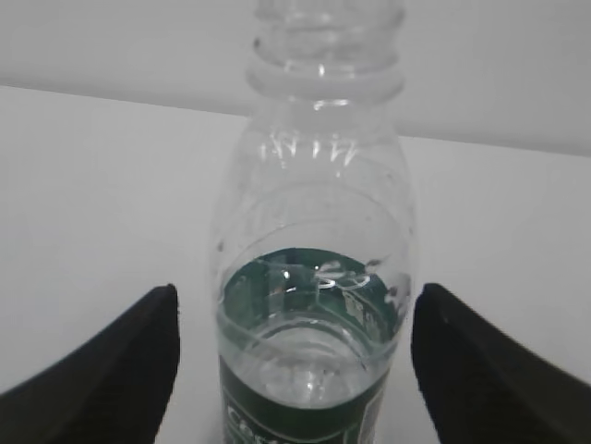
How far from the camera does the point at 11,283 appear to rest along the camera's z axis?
25.0cm

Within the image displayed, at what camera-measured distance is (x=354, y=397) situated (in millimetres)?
116

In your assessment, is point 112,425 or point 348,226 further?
point 348,226

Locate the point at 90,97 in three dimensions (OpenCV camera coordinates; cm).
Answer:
(-20.4, -10.7, 44.8)

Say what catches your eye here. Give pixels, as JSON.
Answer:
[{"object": "Yibao mineral water", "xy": [314, 278]}]

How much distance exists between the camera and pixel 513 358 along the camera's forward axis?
0.082 metres

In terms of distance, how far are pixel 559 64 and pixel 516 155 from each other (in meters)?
0.079

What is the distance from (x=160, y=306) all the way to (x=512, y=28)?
0.366 meters

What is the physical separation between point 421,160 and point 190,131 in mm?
200

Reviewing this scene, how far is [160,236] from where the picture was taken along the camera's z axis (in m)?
0.286

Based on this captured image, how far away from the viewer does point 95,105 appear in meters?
0.434

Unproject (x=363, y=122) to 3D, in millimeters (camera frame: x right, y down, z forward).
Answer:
(62, -80, 432)

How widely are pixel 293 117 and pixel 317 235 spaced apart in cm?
17.4

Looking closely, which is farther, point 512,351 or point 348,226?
point 348,226

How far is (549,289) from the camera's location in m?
0.261

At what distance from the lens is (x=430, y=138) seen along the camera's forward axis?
43.1cm

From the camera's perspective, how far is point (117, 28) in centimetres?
42.5

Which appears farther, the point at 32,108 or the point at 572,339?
the point at 32,108
